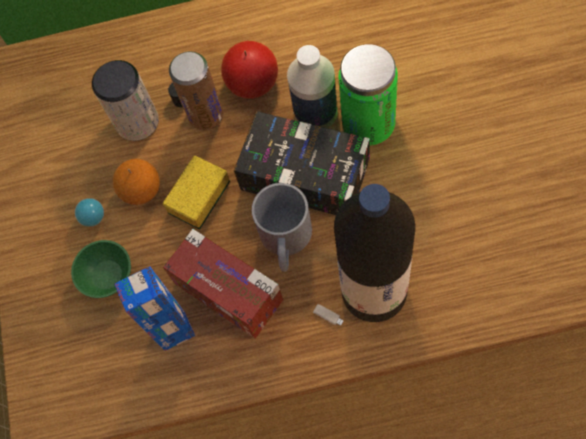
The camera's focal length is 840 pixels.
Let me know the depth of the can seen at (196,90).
Approximately 112.7 centimeters

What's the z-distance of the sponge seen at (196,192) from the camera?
Approximately 115.8 centimeters

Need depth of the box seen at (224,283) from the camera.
Approximately 106.5 centimeters

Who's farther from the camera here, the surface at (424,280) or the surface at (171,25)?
The surface at (171,25)

